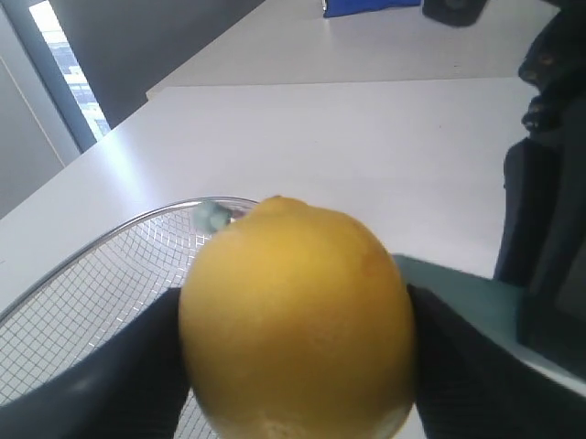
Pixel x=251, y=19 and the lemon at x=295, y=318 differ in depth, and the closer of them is the lemon at x=295, y=318.
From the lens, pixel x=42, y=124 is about 102.2 centimetres away.
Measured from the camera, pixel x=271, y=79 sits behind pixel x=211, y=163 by 21.1 centimetres.
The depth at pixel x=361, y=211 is 42.9 centimetres.
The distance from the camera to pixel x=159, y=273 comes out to 36.3 centimetres.
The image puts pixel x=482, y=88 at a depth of 58.4 centimetres.
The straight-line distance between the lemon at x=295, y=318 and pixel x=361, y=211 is 35.1 centimetres.
